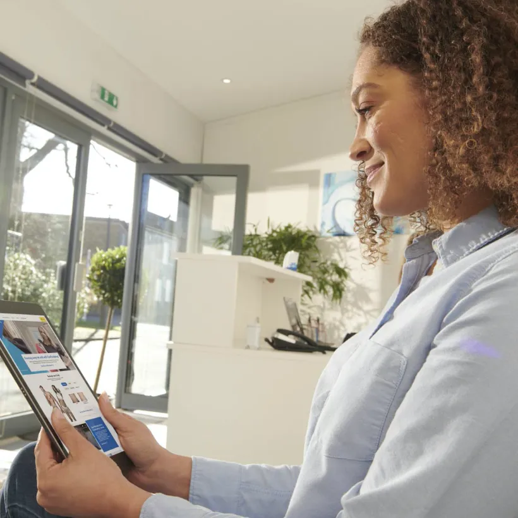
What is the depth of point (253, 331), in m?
2.410
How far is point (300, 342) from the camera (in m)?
2.432
